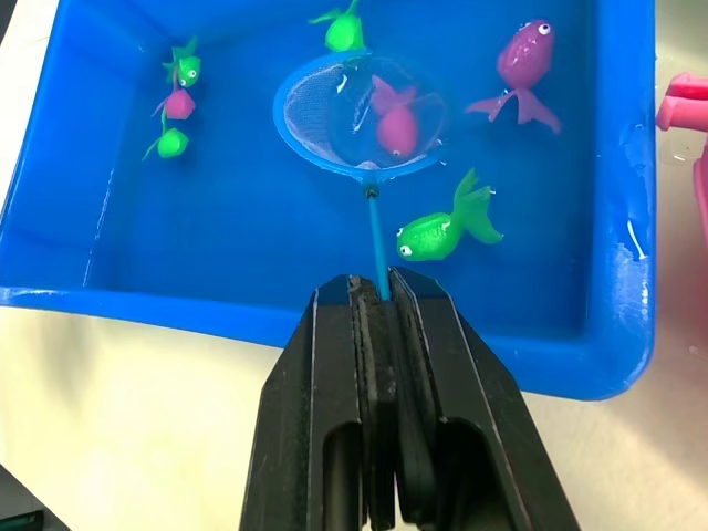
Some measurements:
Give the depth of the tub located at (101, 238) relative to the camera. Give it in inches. 10.9 inches
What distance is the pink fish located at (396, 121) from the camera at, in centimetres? 17.3 centimetres
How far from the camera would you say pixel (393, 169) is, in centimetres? 15.8 centimetres
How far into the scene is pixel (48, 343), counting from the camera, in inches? 12.7 inches
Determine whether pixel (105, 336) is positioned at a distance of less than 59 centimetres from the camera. yes
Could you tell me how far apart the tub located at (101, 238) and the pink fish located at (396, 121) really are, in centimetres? 21.1 centimetres
